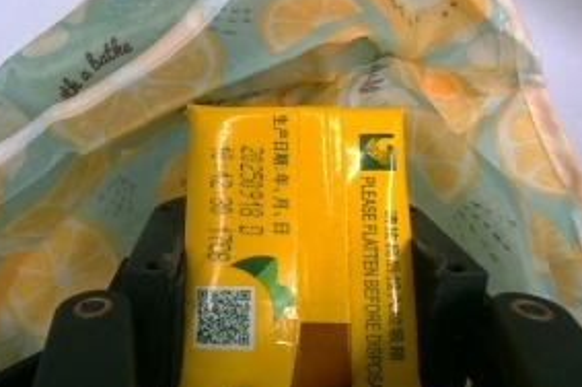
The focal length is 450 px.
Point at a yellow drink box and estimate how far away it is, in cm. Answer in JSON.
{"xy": [301, 381], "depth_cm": 7.4}
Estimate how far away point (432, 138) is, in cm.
13.0
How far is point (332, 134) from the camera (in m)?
0.087
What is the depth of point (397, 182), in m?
0.084
